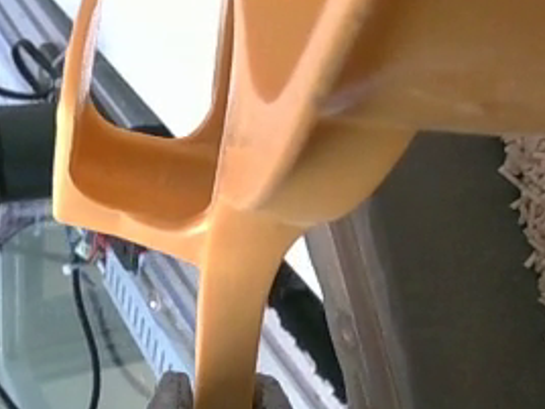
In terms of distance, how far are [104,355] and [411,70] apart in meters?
0.544

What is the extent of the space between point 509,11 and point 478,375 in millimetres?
139

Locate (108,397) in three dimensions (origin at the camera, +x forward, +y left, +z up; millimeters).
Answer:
(581, 123, -145)

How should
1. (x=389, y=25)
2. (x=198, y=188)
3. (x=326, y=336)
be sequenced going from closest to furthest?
(x=389, y=25), (x=198, y=188), (x=326, y=336)

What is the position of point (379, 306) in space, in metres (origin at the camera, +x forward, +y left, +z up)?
(0.183, -0.024, -0.024)

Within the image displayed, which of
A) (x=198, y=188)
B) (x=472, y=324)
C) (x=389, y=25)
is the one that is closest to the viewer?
(x=389, y=25)

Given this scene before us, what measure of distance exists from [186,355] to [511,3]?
396mm

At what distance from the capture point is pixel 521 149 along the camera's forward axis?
0.650 ft

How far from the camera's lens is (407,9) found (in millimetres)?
62

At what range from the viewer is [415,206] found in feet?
0.629

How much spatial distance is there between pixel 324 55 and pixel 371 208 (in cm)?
12.3

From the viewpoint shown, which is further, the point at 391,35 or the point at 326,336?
the point at 326,336

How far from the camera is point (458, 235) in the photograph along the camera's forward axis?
0.635 ft

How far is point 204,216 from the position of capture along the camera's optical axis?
10.3cm

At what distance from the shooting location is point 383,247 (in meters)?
0.186

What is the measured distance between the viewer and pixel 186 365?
1.446ft

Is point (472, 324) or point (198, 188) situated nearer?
point (198, 188)

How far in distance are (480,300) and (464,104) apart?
130 millimetres

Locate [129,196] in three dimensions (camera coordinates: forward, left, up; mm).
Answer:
(104, 19, 1)

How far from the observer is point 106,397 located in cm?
58.6

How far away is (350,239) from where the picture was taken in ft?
0.608

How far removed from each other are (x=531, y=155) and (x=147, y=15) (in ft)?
0.953
